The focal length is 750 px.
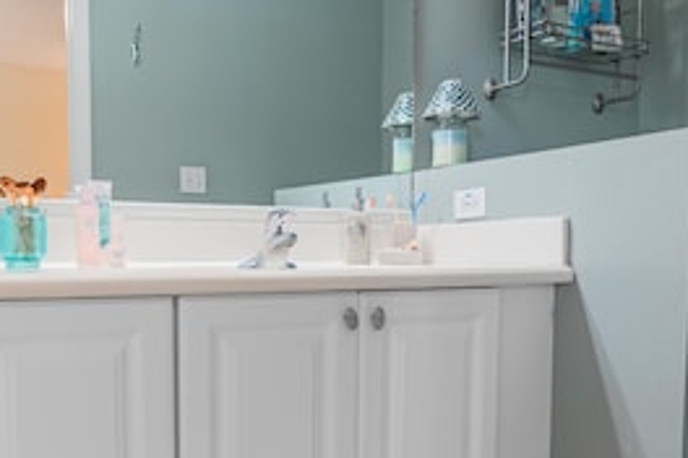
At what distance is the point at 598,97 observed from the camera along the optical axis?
259 centimetres

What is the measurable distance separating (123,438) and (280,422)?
275 millimetres

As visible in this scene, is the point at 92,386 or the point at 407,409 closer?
the point at 92,386

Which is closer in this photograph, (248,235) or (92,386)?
(92,386)

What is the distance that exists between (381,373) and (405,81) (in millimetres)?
1067

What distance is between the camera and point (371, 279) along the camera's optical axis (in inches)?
53.6

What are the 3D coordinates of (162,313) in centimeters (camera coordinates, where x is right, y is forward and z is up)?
(-29, 117, -14)

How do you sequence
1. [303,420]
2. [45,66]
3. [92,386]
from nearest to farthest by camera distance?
[92,386], [303,420], [45,66]

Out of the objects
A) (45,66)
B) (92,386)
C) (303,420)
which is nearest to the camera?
(92,386)

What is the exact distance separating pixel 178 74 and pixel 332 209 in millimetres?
517

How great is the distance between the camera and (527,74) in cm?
242

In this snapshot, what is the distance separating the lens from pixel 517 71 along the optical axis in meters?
2.42

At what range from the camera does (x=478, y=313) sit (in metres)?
1.52

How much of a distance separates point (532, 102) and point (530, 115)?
4 centimetres

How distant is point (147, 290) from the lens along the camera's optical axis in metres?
1.15

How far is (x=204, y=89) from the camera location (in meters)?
1.89

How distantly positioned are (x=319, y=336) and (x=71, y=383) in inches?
17.1

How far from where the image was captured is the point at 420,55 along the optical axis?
7.32ft

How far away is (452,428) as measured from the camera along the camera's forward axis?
1478mm

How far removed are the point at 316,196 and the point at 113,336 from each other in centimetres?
98

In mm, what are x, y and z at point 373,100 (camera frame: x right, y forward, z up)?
(75, 2158, 349)

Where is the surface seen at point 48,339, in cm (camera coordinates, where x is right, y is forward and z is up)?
(-44, 107, -17)

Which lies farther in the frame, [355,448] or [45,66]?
[45,66]
